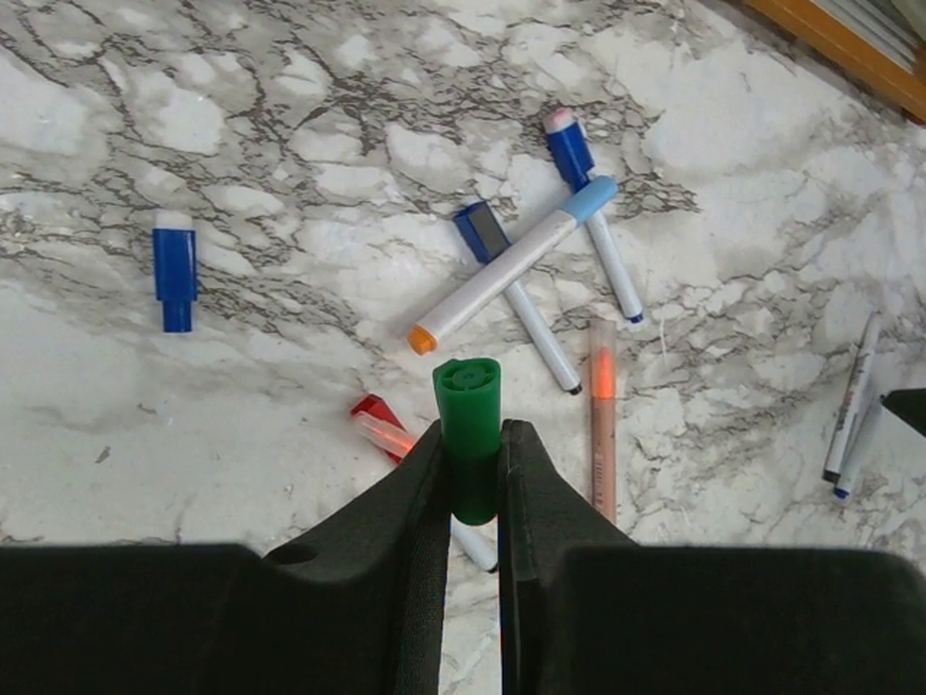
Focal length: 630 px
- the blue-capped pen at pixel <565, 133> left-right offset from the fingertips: Right 0.034 m.
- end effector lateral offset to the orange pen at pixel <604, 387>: Right 0.056 m.
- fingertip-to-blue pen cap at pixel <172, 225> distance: 0.141 m.
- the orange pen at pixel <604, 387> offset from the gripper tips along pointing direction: 0.108 m.
